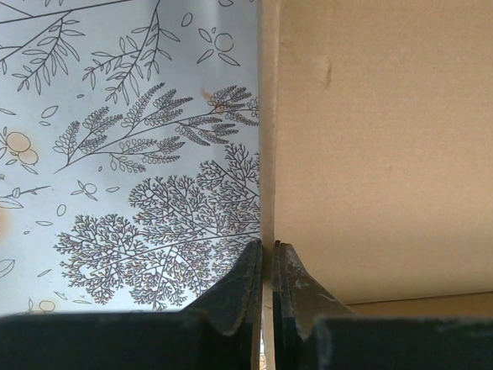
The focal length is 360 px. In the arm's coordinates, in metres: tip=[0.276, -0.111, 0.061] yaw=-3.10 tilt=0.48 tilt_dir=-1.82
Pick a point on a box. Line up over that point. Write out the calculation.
Box: pixel (448, 104)
Going straight down, the gripper lands at: (260, 202)
Error right in the image: about 0.096 m
Error up in the image: about 0.051 m
Image right, in the arm's axes = (cos(yaw), sin(yaw)) = (cos(-3.10), sin(-3.10)) = (-0.999, -0.042)
Image up, in the arm's axes = (-sin(yaw), cos(yaw)) = (0.042, -0.999)
Move = error right * image right + error up * image up = 0.096 * (-0.999, -0.042) + 0.051 * (0.042, -0.999) = (-0.094, -0.055) m
Goal = tip + move = (0.276, -0.111) + (-0.094, -0.055) = (0.182, -0.166) m
Length of the move = sqrt((-0.094)^2 + (-0.055)^2) = 0.109 m
Lined up before moving (within 0.02 m)? 0.109 >= 0.02, so no
